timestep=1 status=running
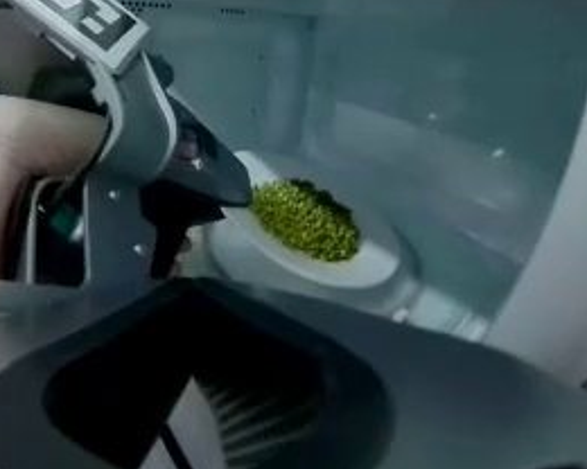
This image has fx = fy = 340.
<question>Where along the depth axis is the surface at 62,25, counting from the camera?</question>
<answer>The distance between the lens and the surface at 62,25 is 3 in.</answer>
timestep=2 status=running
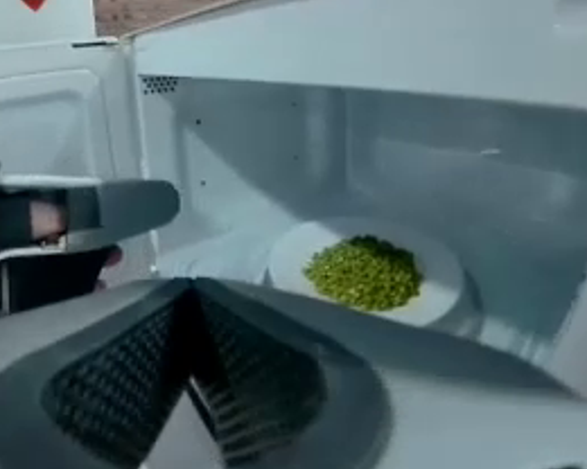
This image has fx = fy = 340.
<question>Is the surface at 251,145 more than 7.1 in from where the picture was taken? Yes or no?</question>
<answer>yes</answer>
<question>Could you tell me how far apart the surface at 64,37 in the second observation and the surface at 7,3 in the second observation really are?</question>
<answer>The 3D distance between the surface at 64,37 in the second observation and the surface at 7,3 in the second observation comes to 11 in.</answer>
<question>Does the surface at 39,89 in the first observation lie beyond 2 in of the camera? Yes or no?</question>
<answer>yes</answer>
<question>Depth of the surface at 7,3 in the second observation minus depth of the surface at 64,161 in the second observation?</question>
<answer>The difference in camera distance, the surface at 7,3 in the second observation minus the surface at 64,161 in the second observation, is 22 in.</answer>
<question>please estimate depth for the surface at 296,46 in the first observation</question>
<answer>The depth of the surface at 296,46 in the first observation is 14 in.</answer>
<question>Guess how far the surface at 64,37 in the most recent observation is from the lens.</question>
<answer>The distance between the lens and the surface at 64,37 in the most recent observation is 39 in.</answer>
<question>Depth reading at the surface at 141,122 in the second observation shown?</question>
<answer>The surface at 141,122 in the second observation shown sits 10 in from the camera.</answer>
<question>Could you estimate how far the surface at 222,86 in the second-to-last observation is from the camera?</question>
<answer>The camera's distance to the surface at 222,86 in the second-to-last observation comes out to 13 in.</answer>
